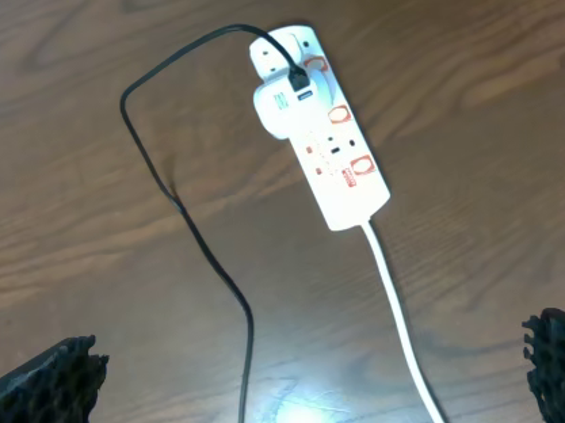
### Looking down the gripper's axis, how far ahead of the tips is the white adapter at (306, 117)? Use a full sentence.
In the gripper's forward direction, the gap from the tips to the white adapter at (306, 117) measures 0.316 m.

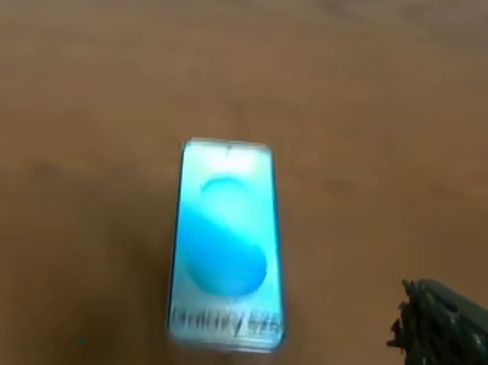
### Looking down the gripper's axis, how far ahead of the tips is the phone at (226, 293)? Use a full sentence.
In the gripper's forward direction, the gap from the tips to the phone at (226, 293) measures 0.149 m.

